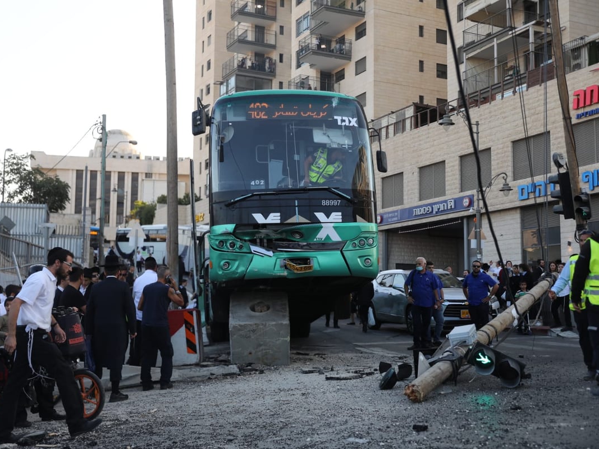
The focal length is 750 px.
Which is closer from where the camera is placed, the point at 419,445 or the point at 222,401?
the point at 419,445

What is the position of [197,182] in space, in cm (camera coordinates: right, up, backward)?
(-923, 380, -6766)

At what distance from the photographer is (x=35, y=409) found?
26.9ft

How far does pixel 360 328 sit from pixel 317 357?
731 centimetres

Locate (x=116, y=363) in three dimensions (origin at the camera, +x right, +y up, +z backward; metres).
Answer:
(-2.26, -1.72, -9.18)

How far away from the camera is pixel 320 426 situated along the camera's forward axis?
679 cm

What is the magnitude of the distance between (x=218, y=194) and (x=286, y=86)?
50.2 meters

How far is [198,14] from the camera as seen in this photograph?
6860 cm

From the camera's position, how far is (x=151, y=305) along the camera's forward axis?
34.1 feet

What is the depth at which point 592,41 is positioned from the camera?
26782 mm

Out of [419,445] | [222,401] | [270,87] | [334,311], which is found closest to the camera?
[419,445]

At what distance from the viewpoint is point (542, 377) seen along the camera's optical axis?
9.28 metres

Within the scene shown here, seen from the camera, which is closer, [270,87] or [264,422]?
[264,422]

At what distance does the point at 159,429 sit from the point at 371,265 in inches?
219

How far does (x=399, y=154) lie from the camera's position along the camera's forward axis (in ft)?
123

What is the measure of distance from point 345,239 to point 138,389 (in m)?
3.92

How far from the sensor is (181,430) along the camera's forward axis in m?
7.06

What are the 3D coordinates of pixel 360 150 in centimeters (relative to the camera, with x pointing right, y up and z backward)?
(102, 123, -1245)

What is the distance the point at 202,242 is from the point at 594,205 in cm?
1616

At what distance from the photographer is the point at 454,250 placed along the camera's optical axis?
128 ft

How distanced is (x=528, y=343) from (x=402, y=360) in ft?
13.6

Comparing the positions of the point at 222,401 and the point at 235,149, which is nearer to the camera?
the point at 222,401

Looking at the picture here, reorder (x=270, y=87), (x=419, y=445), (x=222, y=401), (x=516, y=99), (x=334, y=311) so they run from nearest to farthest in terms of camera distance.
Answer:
1. (x=419, y=445)
2. (x=222, y=401)
3. (x=334, y=311)
4. (x=516, y=99)
5. (x=270, y=87)
